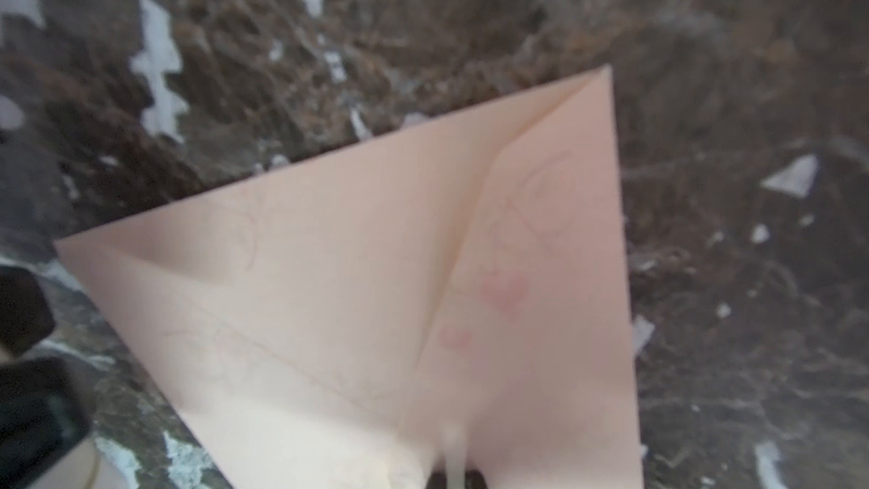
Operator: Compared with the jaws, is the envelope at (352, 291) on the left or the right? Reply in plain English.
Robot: The envelope at (352, 291) is positioned to the gripper's left.
